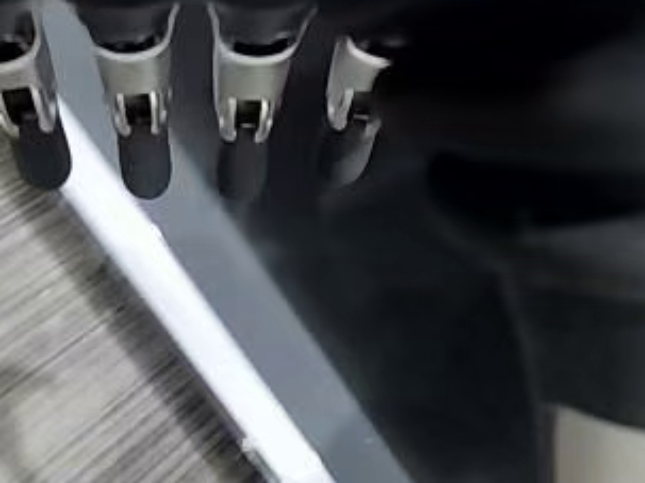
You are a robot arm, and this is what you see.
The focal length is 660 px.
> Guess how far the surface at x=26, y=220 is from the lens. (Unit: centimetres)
Approximately 62.2 centimetres.
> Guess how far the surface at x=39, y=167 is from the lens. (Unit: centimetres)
Approximately 16.6 centimetres.
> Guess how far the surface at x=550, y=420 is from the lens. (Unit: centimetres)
Approximately 6.7 centimetres.
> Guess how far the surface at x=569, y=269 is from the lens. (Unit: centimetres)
Approximately 5.7 centimetres.
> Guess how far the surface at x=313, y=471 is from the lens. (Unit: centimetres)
Approximately 54.3 centimetres.
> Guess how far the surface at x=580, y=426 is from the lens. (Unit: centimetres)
Approximately 6.3 centimetres.
